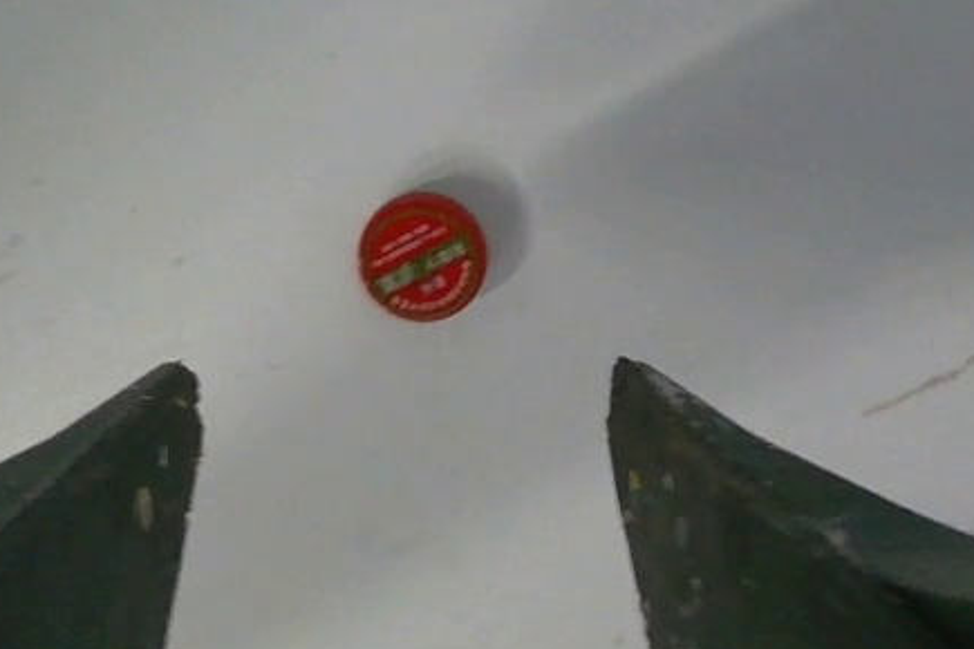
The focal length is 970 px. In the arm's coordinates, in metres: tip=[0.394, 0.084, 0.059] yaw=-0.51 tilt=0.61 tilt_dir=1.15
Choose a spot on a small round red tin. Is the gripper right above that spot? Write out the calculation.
Small round red tin: pixel (424, 256)
Where the gripper would land: (416, 294)
Offset right in the image ≈ 0.001 m
Offset up in the image ≈ 0.008 m
Image right, in the arm's axes = (cos(yaw), sin(yaw)) = (cos(-0.51), sin(-0.51)) = (0.873, -0.488)
Image up, in the arm's axes = (-sin(yaw), cos(yaw)) = (0.488, 0.873)
Move = offset right · image right + offset up · image up = 0.001 · (0.873, -0.488) + 0.008 · (0.488, 0.873) = (0.005, 0.006) m
New position = tip + move = (0.394, 0.084) + (0.005, 0.006) = (0.399, 0.090) m
Distance to move = √(0.005² + 0.006²) = 0.008 m
Lined up (within 0.02 m)? 0.008 < 0.02, so yes
